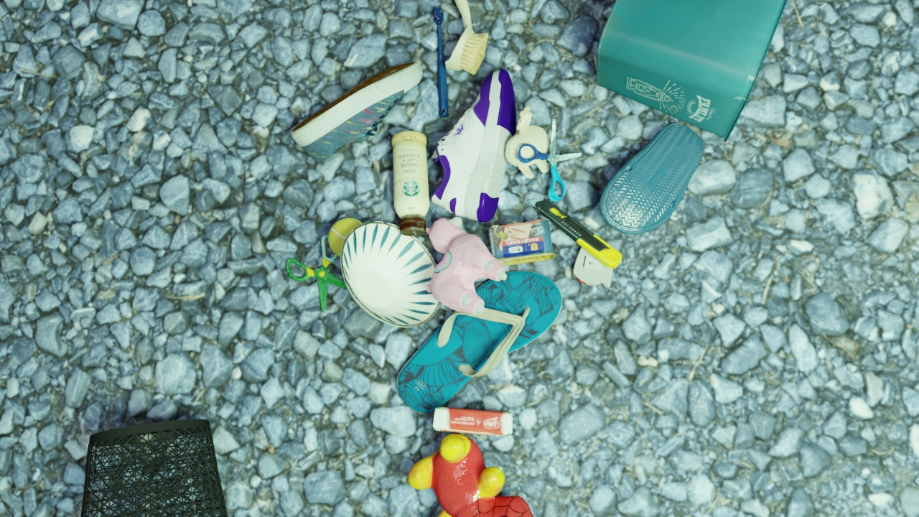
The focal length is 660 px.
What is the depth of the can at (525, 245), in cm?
101.7
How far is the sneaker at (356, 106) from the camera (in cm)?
107.2
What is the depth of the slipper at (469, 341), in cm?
100.3
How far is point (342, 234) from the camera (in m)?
1.008
